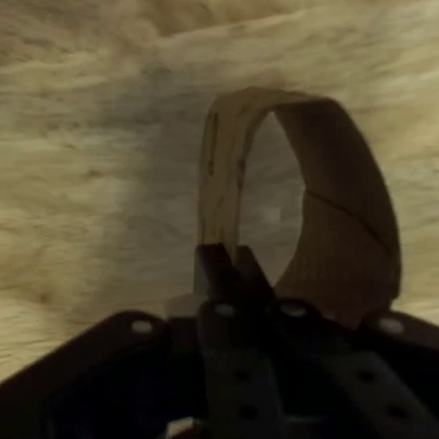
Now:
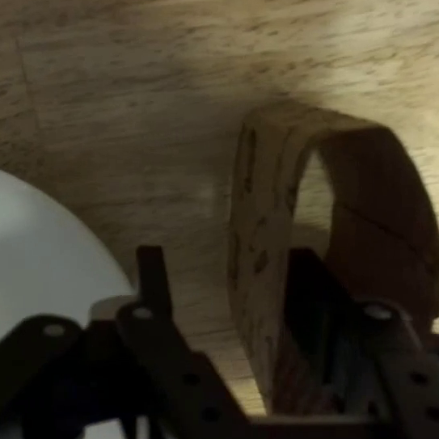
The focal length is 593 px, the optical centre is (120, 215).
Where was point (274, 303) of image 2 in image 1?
moved
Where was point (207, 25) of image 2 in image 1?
[7, 91]
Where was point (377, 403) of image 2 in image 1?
on the gripper
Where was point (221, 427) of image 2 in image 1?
on the gripper
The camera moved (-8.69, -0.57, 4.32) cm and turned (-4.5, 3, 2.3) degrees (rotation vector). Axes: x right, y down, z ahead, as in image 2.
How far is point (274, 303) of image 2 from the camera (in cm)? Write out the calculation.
Match in image 1: it moved, so can't triangulate
Depth: about 16.2 cm
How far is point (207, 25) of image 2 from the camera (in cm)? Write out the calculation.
Match in image 1: (7, 91)
Lens distortion: small
Without the rotation = (7, 91) rotated by (4.5, -3, -2.3) degrees = (-34, 45)
Shift in x = -34 - 207 = -241 px
Pixels from centre = -34 - 120 = -154 px
Depth = (focal length * move right - pixels from centre * move ahead) / shift = (593 * (-8.69) - (-154) * 4.32) / (-241) = (-5153.17 - (-665.28)) / (-241) = -4487.89 / (-241) = 18.6 cm
